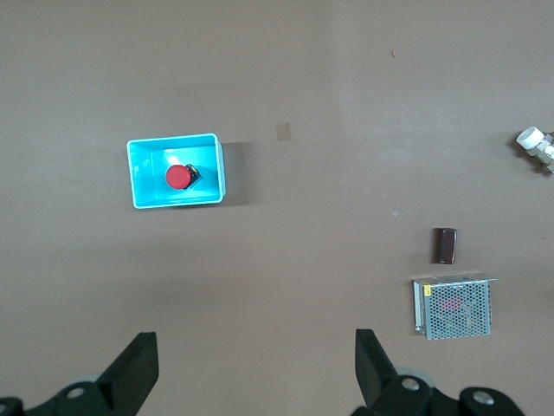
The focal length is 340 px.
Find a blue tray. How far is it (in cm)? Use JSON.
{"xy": [152, 156], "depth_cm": 59.2}
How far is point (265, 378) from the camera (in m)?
0.627
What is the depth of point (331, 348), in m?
0.619
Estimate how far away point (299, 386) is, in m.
0.627
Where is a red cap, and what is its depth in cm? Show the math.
Location: (177, 175)
Edge pixels: (165, 177), (190, 177)
Size in pixels = 190 − 165 = 25 px
True size ≈ 3.9 cm
Distance = focal length × true size ÷ size in pixels = 340 × 3.9 ÷ 25 = 53.0 cm
